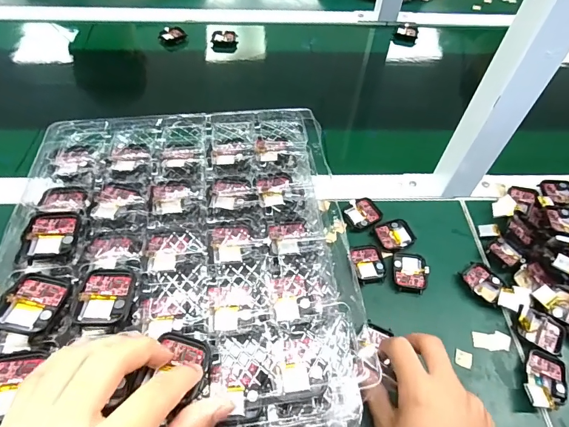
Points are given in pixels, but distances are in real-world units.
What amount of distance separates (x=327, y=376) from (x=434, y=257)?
0.239 m

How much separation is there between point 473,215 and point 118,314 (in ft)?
1.348

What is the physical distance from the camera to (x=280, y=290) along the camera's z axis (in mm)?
285

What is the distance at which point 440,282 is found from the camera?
0.411 meters

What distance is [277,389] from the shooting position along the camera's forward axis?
247 millimetres

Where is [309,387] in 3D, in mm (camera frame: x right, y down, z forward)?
(16, 116, 249)

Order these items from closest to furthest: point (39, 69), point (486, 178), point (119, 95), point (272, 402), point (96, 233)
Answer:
point (272, 402) → point (96, 233) → point (486, 178) → point (39, 69) → point (119, 95)

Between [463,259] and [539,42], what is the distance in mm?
231

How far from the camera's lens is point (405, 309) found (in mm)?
398

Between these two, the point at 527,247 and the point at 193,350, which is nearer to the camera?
the point at 193,350

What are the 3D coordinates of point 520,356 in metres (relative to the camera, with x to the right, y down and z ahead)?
(0.233, 0.142, 0.371)

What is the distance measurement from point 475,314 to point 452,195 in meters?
0.158

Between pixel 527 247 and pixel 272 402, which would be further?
pixel 527 247

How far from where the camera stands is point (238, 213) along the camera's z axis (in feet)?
1.070

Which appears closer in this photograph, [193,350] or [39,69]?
[193,350]

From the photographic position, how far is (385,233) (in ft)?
1.450

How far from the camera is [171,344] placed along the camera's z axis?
0.832 ft

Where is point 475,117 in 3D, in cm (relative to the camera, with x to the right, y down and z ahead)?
(20.4, -10.3, 40.1)

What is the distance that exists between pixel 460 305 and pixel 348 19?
608mm

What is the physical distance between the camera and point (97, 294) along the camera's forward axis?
0.887 ft

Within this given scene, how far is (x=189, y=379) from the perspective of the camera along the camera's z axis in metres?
0.221

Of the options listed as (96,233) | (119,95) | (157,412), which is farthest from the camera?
(119,95)

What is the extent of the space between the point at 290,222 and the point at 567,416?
308mm
